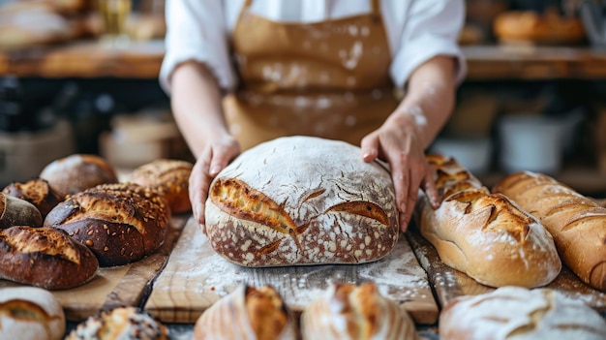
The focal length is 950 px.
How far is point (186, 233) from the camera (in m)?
1.55
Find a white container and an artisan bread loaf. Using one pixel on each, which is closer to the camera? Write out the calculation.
White container: at (530, 143), depth: about 270.4 cm
Artisan bread loaf: at (302, 204), depth: about 137.9 cm
Depths: 137.9 < 270.4
Answer: artisan bread loaf
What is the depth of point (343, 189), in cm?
140.3
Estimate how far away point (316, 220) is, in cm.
138.1
